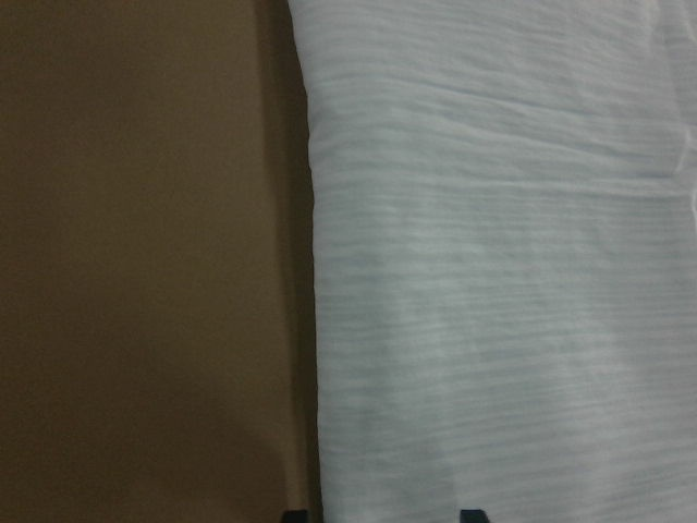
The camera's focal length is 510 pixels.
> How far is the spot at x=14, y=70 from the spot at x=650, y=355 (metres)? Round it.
That's roughly 0.24m.
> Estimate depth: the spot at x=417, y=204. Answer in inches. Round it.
Looks like 7in.
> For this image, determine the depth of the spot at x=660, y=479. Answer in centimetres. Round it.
Roughly 19cm.
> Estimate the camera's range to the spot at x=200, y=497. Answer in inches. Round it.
6in from the camera.
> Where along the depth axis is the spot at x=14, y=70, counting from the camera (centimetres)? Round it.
Around 15cm.
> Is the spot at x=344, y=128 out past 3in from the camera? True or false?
True
